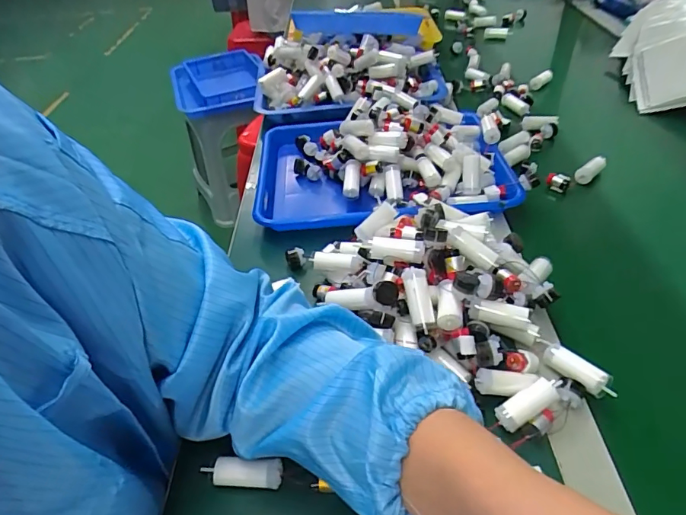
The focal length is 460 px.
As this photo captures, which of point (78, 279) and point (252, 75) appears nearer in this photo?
point (78, 279)

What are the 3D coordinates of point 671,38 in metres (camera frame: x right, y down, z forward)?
(0.596, -0.397, 0.829)

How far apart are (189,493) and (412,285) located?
237 millimetres

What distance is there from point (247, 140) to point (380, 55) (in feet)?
2.569

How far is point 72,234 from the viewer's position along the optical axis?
217 mm

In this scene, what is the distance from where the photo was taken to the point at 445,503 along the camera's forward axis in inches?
8.64

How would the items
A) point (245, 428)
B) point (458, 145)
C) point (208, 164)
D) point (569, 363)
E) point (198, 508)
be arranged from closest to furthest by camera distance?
point (245, 428), point (198, 508), point (569, 363), point (458, 145), point (208, 164)

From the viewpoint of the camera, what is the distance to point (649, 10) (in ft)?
3.109

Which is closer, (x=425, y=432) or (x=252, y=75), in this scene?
(x=425, y=432)

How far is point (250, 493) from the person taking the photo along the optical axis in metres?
0.337

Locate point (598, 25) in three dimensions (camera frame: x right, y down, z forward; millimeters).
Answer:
(713, -647, 1276)

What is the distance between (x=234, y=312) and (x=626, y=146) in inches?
31.25

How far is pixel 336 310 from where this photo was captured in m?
0.332

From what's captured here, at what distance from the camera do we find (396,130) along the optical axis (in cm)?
60.0

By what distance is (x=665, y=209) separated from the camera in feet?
2.590

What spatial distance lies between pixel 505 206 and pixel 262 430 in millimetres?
394

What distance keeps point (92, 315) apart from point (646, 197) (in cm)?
88.4

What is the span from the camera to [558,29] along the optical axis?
1.289 metres

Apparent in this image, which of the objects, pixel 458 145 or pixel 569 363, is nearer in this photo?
pixel 569 363

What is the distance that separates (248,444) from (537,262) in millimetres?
329

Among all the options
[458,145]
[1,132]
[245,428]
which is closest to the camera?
[1,132]

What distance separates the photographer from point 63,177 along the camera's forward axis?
0.217 m

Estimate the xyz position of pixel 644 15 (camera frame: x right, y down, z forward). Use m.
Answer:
(0.629, -0.505, 0.955)
